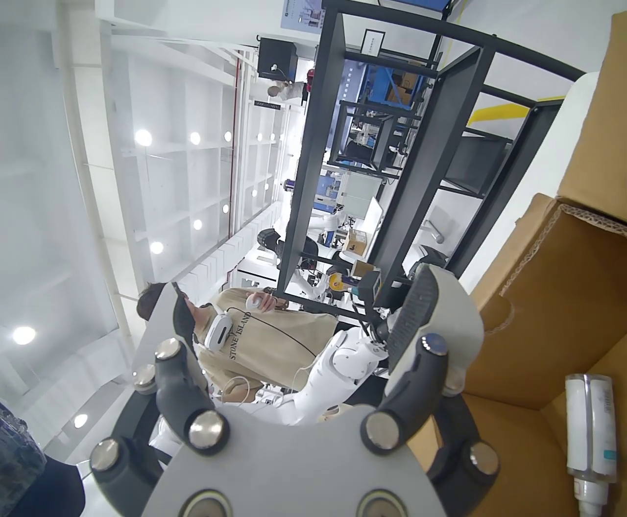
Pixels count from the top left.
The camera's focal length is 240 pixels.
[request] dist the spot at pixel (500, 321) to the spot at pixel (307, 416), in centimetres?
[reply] 49.3 centimetres
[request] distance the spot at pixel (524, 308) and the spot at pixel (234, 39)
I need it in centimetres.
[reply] 346.9 centimetres
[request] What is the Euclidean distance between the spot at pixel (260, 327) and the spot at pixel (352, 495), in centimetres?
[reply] 96.0 centimetres
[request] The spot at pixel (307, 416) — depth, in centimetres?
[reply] 54.9 centimetres
